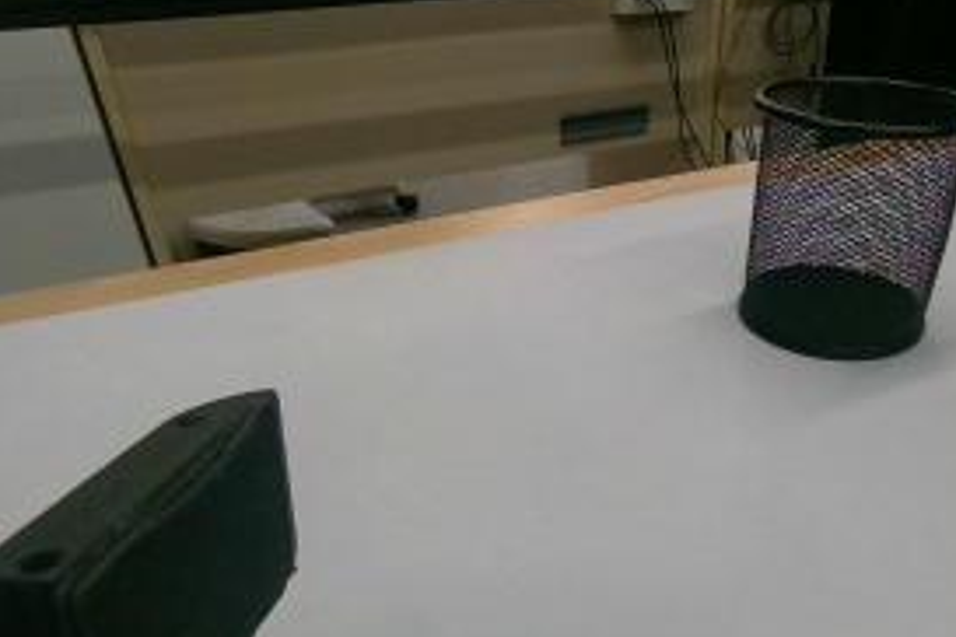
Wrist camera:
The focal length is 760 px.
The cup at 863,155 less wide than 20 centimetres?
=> Yep
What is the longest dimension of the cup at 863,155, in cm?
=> 12.7 centimetres
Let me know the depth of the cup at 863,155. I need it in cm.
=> 27.3 centimetres
